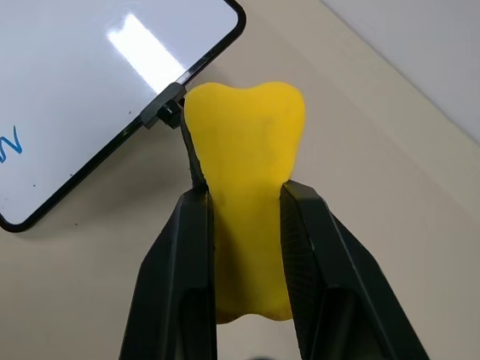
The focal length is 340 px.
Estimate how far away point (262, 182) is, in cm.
9.5
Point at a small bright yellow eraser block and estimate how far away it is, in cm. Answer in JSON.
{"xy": [246, 130], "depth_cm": 9.6}
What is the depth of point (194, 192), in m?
0.092
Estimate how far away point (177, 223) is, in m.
0.075
